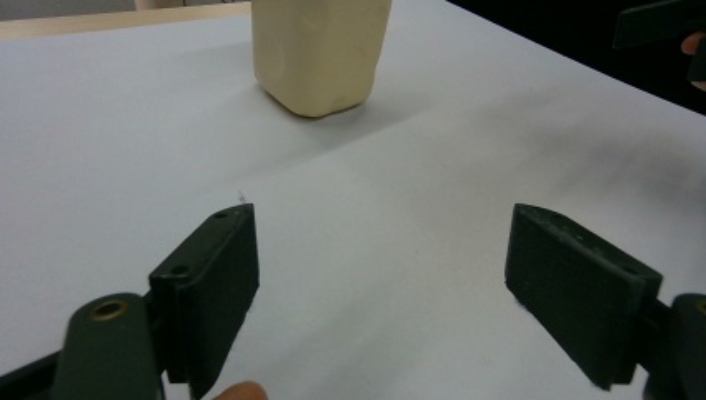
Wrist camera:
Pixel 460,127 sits 33.5 cm from the camera.
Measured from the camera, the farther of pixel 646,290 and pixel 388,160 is pixel 388,160.
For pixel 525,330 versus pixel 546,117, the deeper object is pixel 546,117.
